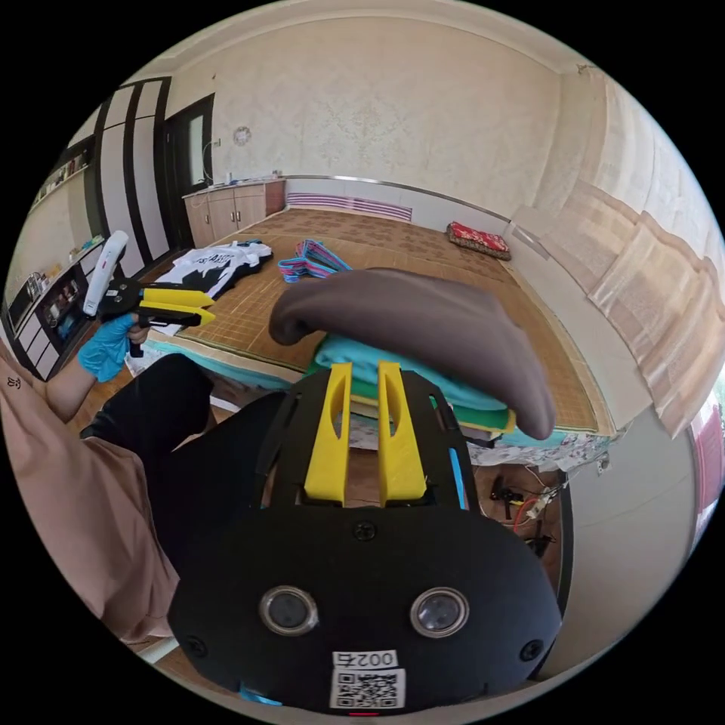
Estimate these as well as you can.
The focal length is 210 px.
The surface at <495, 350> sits 10 inches from the camera.
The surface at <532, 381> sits 10 inches from the camera.
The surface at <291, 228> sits 53 inches from the camera.
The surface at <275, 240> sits 45 inches from the camera.
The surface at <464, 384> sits 11 inches from the camera.
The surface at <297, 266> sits 30 inches from the camera.
